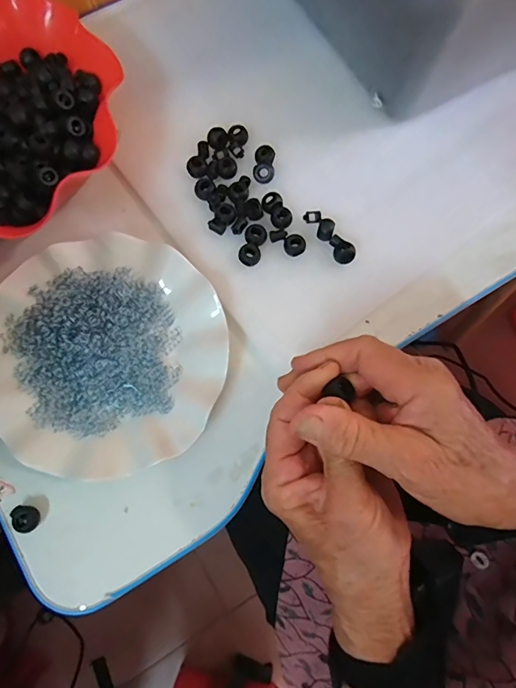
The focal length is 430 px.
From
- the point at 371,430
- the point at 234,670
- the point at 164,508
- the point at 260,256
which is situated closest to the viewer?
the point at 371,430

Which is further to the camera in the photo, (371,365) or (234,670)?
(234,670)

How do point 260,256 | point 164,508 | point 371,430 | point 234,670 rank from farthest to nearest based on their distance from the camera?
point 234,670 → point 260,256 → point 164,508 → point 371,430

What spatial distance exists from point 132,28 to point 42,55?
0.087 m

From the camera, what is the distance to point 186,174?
37.7 cm

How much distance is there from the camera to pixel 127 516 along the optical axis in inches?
12.53

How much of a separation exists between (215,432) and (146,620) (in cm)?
77.3

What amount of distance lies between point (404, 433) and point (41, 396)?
0.854 feet

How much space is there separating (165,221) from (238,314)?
10.3 centimetres

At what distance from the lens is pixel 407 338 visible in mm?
355

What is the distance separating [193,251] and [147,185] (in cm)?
7.8

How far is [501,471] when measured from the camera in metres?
0.212

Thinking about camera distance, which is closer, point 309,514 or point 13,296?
point 309,514

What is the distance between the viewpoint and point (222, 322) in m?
0.334

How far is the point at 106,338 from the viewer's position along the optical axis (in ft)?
1.091

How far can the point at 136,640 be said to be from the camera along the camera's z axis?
2.900ft

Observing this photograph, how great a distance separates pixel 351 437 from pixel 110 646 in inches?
36.73

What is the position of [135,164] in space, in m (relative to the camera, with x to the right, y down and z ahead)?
(-0.109, -0.160, 0.387)

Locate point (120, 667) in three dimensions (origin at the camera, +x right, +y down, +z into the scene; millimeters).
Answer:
(-277, 649, 873)

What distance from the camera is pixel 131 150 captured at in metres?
0.389

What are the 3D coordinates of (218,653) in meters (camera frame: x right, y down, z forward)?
(-0.078, 0.616, 0.866)

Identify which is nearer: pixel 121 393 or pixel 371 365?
pixel 371 365

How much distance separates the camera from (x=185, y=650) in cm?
88.2
